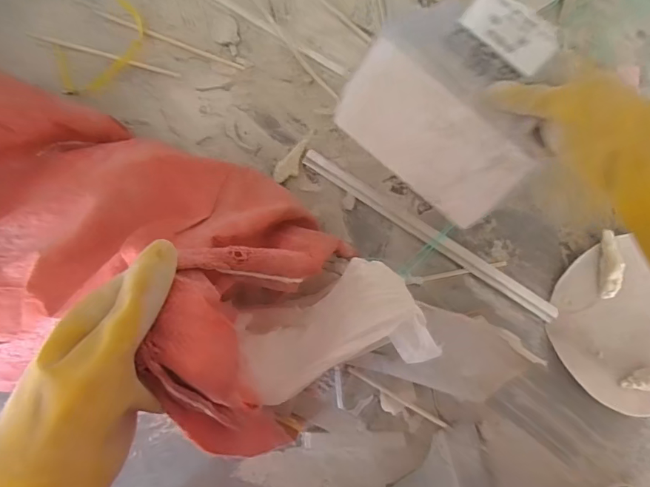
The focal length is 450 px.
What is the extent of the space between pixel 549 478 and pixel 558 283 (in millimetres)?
232

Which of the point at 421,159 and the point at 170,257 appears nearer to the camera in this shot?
the point at 170,257

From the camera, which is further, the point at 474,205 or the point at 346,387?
the point at 346,387

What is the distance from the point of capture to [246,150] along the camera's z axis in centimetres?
54.0

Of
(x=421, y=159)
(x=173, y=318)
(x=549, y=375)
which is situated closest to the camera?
(x=173, y=318)

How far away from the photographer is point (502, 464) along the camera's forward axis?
0.530 m

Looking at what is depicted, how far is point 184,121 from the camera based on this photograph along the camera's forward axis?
541 millimetres

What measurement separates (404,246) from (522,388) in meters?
0.216

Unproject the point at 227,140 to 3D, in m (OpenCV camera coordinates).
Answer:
(-0.117, -0.124, 0.539)

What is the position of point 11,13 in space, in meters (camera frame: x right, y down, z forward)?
(-0.375, -0.275, 0.538)

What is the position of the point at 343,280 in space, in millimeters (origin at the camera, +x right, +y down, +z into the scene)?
(18, 35, 421)

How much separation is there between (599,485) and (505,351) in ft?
0.759

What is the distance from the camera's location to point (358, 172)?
53.7cm

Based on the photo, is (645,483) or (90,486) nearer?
(90,486)

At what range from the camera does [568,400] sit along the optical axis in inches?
20.87

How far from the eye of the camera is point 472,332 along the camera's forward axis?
462 mm

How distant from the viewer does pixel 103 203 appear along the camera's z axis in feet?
1.183

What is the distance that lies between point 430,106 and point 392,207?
139 mm

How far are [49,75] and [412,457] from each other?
2.014 feet

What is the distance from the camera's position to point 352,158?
1.756 feet

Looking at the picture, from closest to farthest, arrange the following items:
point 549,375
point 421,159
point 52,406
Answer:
point 52,406 < point 421,159 < point 549,375

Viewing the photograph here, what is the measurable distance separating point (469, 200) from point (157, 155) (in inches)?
11.65

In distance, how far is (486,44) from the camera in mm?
394
